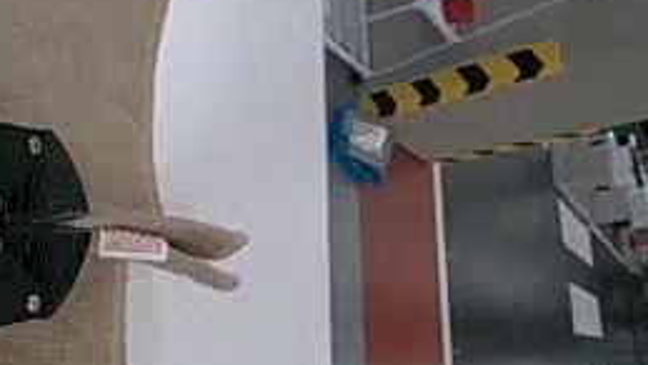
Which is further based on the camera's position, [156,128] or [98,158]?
[156,128]

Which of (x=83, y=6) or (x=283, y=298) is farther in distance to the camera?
(x=283, y=298)

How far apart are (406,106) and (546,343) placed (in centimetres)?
347.4

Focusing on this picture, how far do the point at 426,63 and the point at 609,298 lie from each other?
7939 millimetres

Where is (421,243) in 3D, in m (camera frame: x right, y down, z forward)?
(0.495, 0.319, 2.846)

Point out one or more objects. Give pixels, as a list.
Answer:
- small white label [133, 246]

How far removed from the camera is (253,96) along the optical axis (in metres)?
0.437

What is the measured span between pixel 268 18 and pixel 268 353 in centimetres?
28.0

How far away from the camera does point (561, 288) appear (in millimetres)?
5857

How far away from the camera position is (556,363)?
5074mm

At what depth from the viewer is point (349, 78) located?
2389mm

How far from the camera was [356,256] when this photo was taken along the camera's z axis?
2.228 m

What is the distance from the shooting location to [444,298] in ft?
9.749

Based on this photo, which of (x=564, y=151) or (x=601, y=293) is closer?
(x=564, y=151)

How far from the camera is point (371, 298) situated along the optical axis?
228.1 centimetres

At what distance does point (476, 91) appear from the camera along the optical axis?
2.190 metres

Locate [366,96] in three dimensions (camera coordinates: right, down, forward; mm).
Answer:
(176, -369, 2405)

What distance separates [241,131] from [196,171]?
6.2cm
